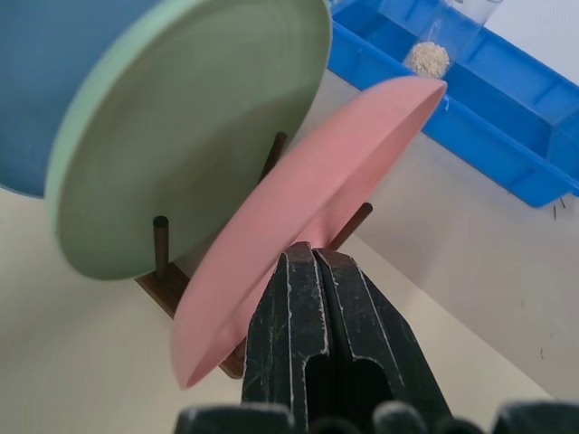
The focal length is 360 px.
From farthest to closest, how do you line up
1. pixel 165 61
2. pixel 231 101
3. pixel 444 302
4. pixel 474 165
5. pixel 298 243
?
pixel 474 165 > pixel 444 302 > pixel 231 101 > pixel 165 61 > pixel 298 243

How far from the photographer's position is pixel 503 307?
32.0 cm

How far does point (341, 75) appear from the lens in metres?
0.425

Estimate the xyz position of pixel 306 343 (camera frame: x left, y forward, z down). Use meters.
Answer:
(-0.003, 0.059, 0.020)

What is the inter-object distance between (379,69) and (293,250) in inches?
14.35

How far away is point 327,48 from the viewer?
0.687 ft

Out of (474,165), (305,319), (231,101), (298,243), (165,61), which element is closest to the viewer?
(305,319)

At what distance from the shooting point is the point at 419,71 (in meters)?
0.464

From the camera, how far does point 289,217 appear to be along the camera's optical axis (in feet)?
0.308

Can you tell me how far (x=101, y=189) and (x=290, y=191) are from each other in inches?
4.38

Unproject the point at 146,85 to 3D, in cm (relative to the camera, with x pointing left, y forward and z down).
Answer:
(5.9, 15.0, -5.7)

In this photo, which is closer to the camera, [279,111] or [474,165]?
[279,111]

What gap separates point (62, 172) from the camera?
11.1 centimetres

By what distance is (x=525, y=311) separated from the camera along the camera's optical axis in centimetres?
32.6

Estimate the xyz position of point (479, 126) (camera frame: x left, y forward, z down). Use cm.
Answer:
(-21.0, 38.1, -10.1)

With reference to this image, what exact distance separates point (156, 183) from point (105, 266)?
5.1 centimetres

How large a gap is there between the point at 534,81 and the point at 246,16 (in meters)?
0.533

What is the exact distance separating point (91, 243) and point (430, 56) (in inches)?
17.81

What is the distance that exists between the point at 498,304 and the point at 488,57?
1.285ft

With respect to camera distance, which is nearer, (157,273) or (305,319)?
(305,319)

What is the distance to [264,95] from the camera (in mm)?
218

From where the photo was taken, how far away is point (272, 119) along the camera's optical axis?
239mm

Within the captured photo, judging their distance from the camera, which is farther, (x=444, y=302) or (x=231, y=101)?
(x=444, y=302)
